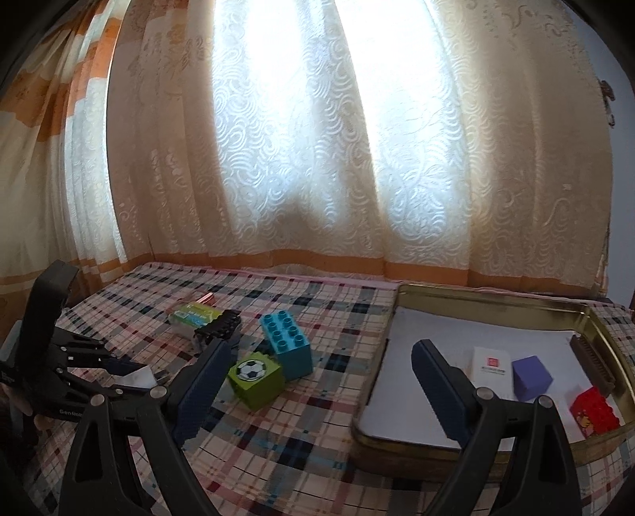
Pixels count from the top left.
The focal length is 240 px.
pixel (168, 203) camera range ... 46.9 cm
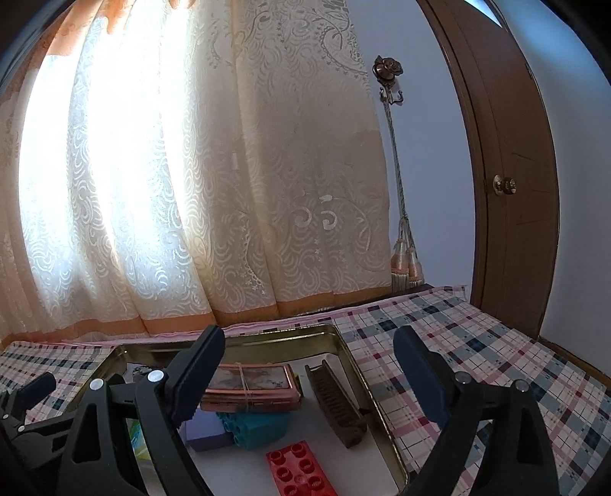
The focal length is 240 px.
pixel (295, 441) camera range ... 15.2 cm
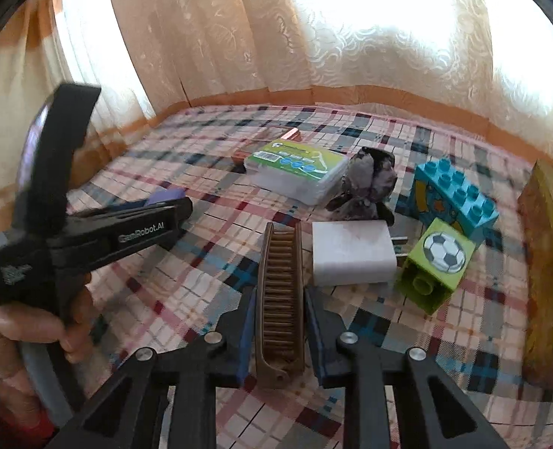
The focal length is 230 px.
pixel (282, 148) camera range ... 19.7 cm
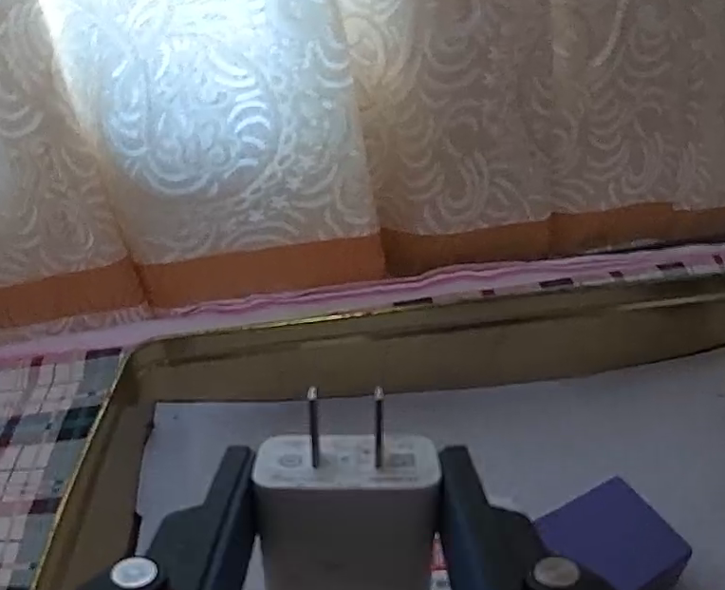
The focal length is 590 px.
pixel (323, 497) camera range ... 10.5 cm
